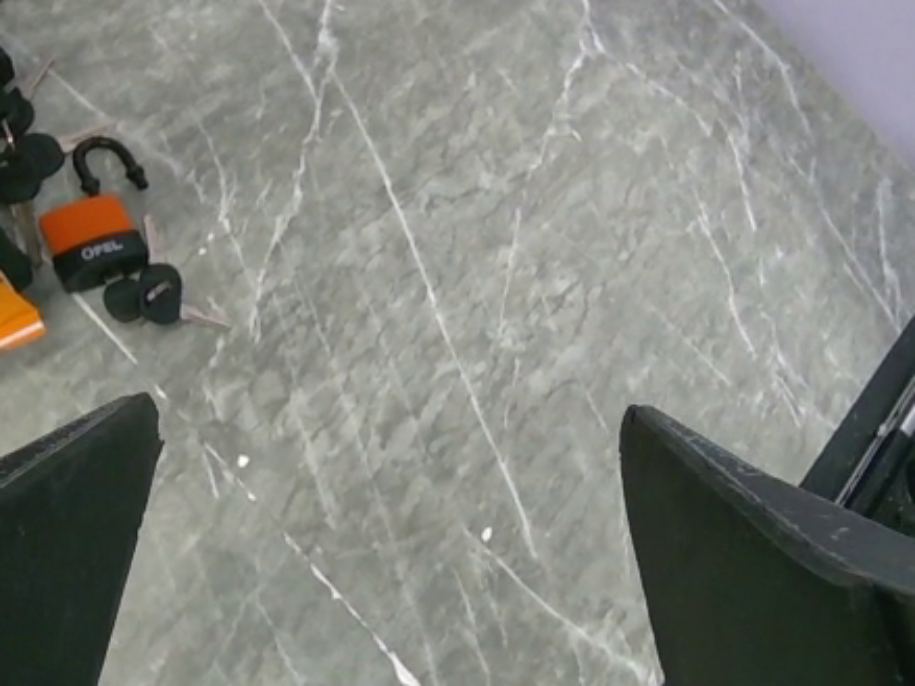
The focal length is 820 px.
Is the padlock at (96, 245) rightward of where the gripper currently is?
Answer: No.
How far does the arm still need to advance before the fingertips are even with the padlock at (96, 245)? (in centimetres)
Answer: 21.5cm.
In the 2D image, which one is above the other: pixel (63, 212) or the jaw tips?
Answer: Pixel (63, 212).
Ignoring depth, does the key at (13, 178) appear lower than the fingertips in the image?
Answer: No.
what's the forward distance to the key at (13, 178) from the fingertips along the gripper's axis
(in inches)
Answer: 9.9in.
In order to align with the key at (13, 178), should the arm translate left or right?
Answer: Left.
